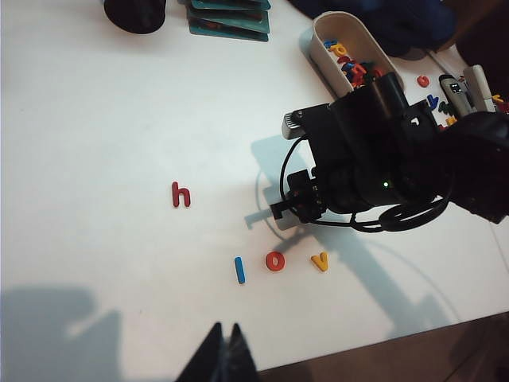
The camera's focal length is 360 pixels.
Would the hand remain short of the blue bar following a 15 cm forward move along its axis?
yes

